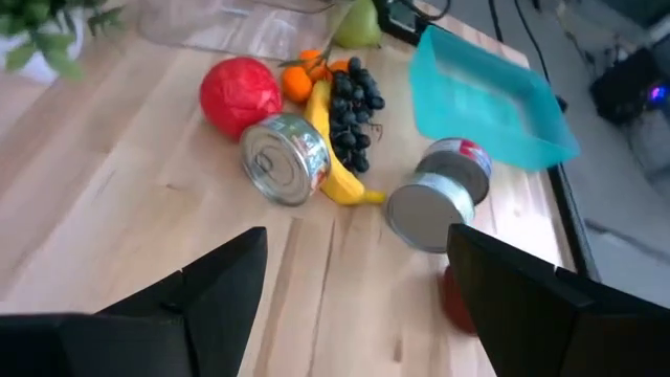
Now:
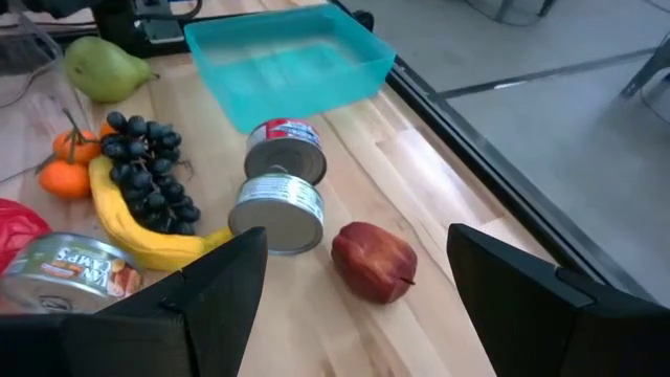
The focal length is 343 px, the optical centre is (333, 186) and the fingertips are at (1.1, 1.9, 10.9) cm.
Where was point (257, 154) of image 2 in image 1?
[438, 157]
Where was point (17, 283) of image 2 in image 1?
[263, 134]
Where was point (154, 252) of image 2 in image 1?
[333, 175]
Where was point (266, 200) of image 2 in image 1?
[442, 195]
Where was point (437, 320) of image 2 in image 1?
out of view
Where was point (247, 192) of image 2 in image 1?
[428, 180]
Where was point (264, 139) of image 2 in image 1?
[456, 151]
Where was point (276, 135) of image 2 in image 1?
[467, 154]
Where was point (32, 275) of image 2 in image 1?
[283, 137]
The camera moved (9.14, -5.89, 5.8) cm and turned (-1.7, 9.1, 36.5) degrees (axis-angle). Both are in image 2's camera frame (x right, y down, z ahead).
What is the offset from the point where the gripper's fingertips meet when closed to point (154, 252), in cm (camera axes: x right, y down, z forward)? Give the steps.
In image 1: (333, 175)
Lens distortion: small
With the camera's turn undone = (333, 175) rotated by (1.7, -9.1, -36.5) degrees = (272, 184)
Disparity in x = 272 − 154 = 118 px
Pixels from centre = 272 − 333 = -61 px
Depth = (focal length × move right − pixels from centre × move ahead) ÷ disparity = (343 × 9.14 − (-61) × 5.8) ÷ 118 = (3135.02 − (-353.8)) ÷ 118 = 3488.82 ÷ 118 = 29.6 cm
Right of the camera ≈ -15.6 cm
Down from the camera ≈ 5.8 cm
From the fingertips = (right, down, depth) − fingertips = (-15.6, 5.8, 29.6) − (1.1, 1.9, 10.9) = (-16.7, 3.9, 18.7) cm
Between the fingers? no
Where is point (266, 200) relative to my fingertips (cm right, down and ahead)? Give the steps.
In image 1: (442, 195)
Lens distortion: small
With the camera's turn undone = (442, 195) rotated by (1.7, -9.1, -36.5) degrees = (370, 137)
Disparity in x = 370 − 266 = 104 px
Pixels from centre = 370 − 333 = 37 px
Depth = (focal length × move right − pixels from centre × move ahead) ÷ disparity = (343 × 9.14 − 37 × 5.8) ÷ 104 = (3135.02 − 214.6) ÷ 104 = 2920.42 ÷ 104 = 28.1 cm
Right of the camera = (x − centre x) × depth ÷ focal length = (266 − 333) × 28.1 ÷ 343 = -5.5 cm
Down from the camera = (y − centre y) × depth ÷ focal length = (200 − 186) × 28.1 ÷ 343 = 1.1 cm
From the fingertips = (right, down, depth) − fingertips = (-5.5, 1.1, 28.1) − (1.1, 1.9, 10.9) = (-6.6, -0.8, 17.2) cm
Between the fingers? no
